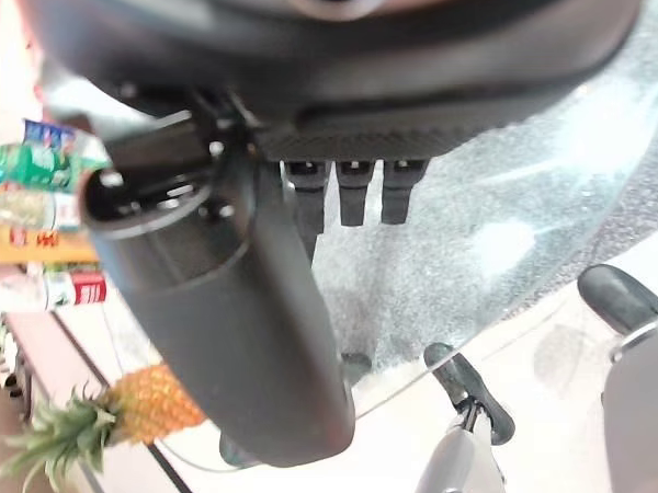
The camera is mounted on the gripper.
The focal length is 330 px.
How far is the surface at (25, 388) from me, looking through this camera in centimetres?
127.7
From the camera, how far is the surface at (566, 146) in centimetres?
51.3
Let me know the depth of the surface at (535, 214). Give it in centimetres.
53.4
